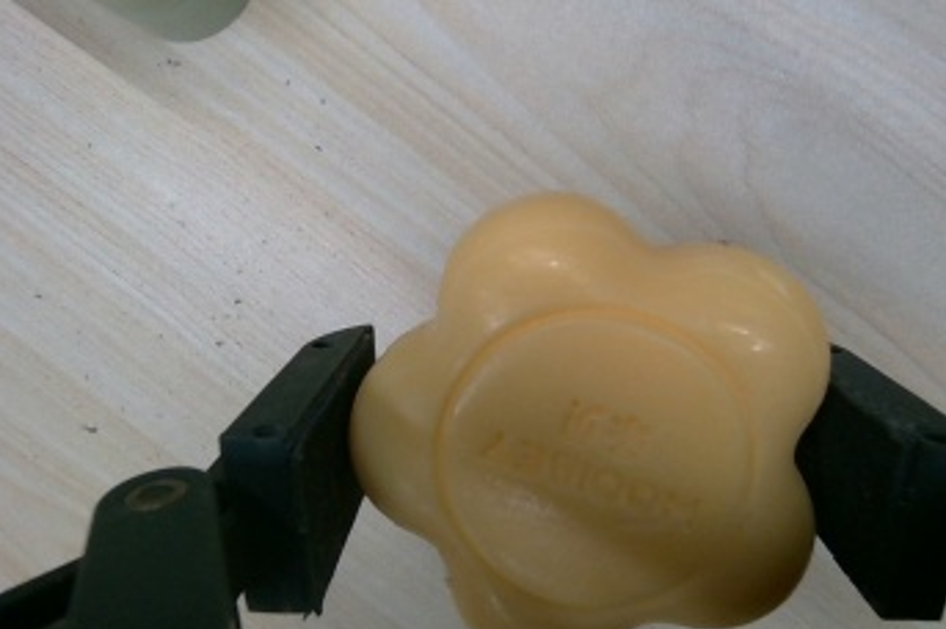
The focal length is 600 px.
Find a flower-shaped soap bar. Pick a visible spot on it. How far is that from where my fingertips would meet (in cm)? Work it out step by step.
Where the fingertips would meet: pixel (562, 365), depth: about 11.2 cm
Flower-shaped soap bar: pixel (583, 415), depth: about 6.9 cm
Forward = object depth - fingertip depth = 6.9 - 11.2 = -4.3 cm
Right of the fingertips: about -0.1 cm
Down from the fingertips: about 0.3 cm
Total distance = sqrt(forward^2 + right^2 + down^2) = sqrt((-4.3)^2 + (-0.1)^2 + 0.3^2) = 4.3 cm
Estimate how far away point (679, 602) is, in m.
0.072
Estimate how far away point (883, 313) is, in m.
0.132
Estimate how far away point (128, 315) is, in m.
0.155
